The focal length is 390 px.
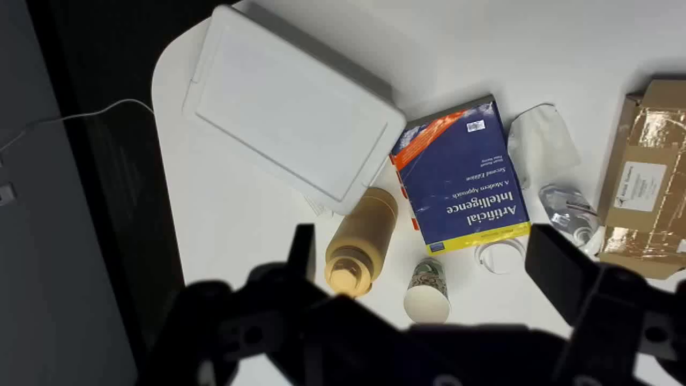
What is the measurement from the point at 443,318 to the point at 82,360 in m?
1.97

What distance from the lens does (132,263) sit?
2125 millimetres

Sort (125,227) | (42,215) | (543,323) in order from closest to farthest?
(543,323) → (42,215) → (125,227)

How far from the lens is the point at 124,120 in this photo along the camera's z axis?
179.5cm

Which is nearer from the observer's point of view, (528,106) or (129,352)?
(528,106)

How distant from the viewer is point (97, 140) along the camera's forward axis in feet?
6.13

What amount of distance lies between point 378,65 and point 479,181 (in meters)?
0.26

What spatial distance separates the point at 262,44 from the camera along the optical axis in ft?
1.91

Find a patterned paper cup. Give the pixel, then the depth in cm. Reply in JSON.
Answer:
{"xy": [426, 300], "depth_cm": 69.4}

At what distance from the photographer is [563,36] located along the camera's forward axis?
587 millimetres

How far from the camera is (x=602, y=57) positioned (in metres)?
0.58

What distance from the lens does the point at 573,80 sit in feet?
1.99

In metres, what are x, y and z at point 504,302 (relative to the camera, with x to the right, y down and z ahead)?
(0.315, 0.215, 0.782)

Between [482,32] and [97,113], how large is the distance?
1.81 meters

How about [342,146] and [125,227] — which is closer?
[342,146]

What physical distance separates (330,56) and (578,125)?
421 mm

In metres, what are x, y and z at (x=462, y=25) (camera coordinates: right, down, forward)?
(0.182, -0.264, 0.614)

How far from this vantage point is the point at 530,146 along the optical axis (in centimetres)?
65.8
